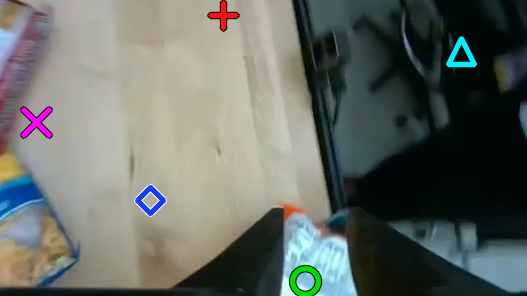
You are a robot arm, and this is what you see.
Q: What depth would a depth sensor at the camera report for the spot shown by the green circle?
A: 280 mm
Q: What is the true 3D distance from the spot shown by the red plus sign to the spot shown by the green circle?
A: 320 mm
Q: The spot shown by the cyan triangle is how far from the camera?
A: 1764 mm
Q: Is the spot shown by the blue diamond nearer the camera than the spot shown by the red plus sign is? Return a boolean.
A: true
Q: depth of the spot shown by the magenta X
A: 288 mm
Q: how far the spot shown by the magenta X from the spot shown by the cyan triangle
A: 2006 mm
